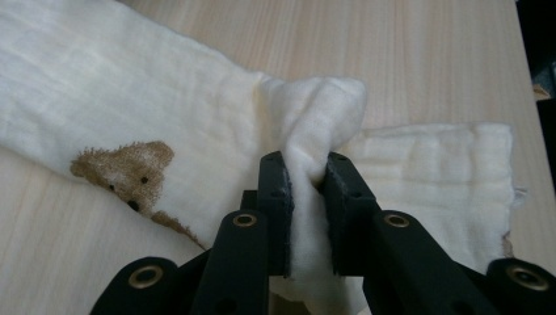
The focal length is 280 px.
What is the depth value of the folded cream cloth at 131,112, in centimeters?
9.7 cm
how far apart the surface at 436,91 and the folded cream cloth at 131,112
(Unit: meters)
0.143 m
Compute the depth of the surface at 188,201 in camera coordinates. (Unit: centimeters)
8.9 cm
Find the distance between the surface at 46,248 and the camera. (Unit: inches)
4.1 in
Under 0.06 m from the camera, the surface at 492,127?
no
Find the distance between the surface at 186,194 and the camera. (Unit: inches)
3.5 in
